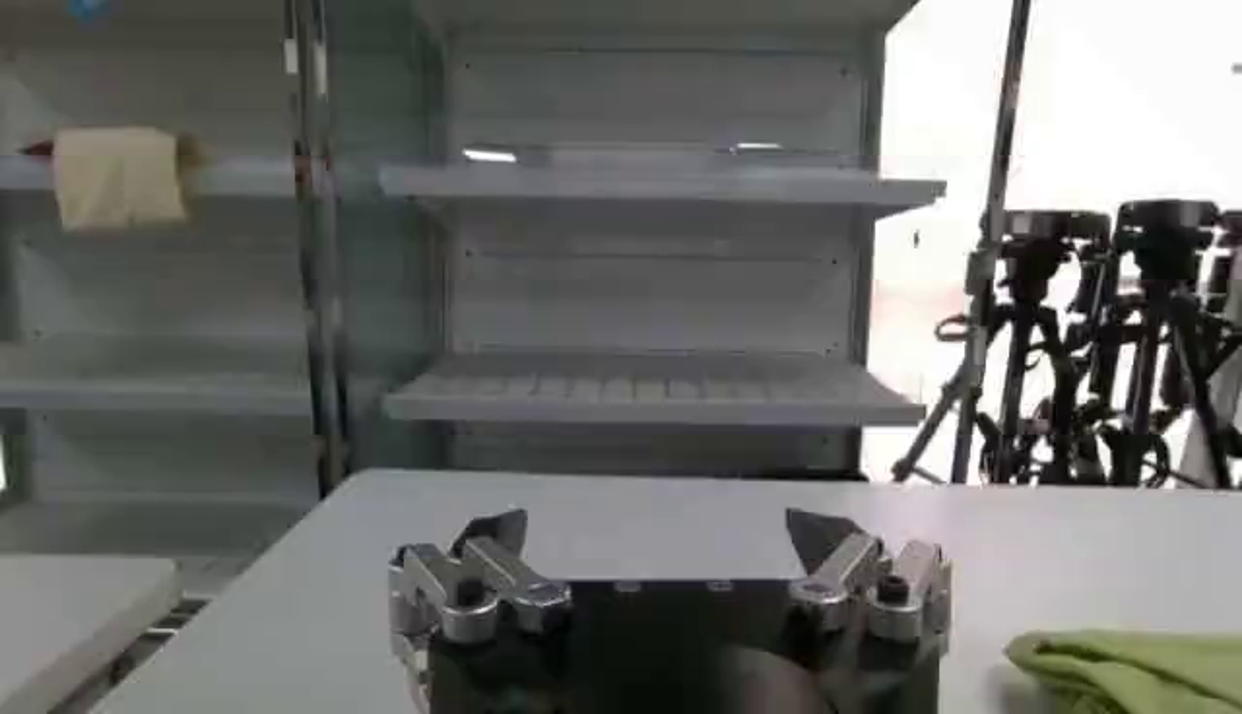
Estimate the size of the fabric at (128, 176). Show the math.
Physical span ≈ 18.4 cm
Edge pixels: (54, 182), (176, 173)
Apparent span = √((176 − 54)² + (182 − 173)²) = 122 px
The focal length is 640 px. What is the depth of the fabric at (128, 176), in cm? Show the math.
Depth = focal length × physical span / apparent span = 640 × 18.4 / 122 = 96.5 cm
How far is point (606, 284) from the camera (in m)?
1.384
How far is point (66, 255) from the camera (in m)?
1.385
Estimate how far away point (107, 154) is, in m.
0.990
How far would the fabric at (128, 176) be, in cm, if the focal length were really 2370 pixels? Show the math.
Depth = focal length × physical span / apparent span = 2370 × 18.4 / 122 = 357.4 cm
